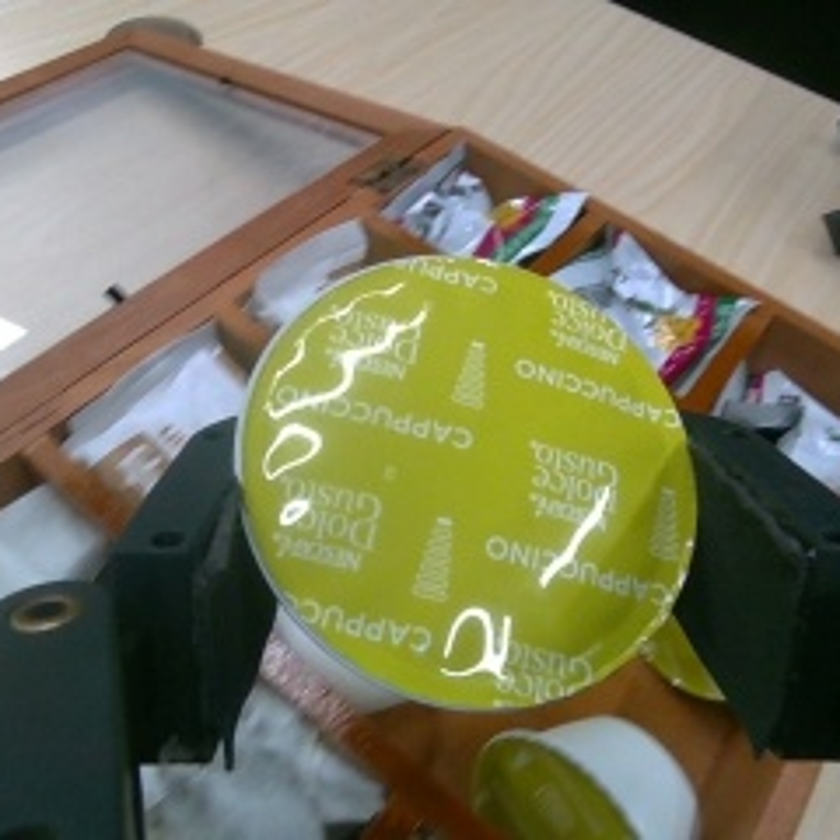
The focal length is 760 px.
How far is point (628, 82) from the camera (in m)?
0.428
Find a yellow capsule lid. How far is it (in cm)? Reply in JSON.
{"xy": [463, 470], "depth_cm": 8.8}
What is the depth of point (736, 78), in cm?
44.7
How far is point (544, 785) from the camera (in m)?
0.167
